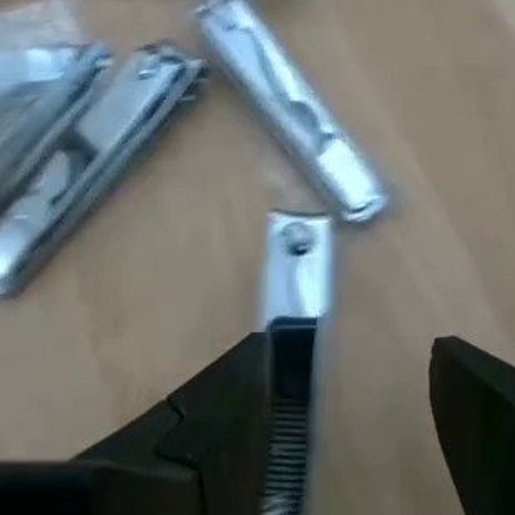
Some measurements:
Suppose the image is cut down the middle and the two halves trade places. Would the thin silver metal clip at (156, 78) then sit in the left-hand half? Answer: No.
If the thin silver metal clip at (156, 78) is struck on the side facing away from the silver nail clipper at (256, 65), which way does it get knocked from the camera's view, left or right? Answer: Right.
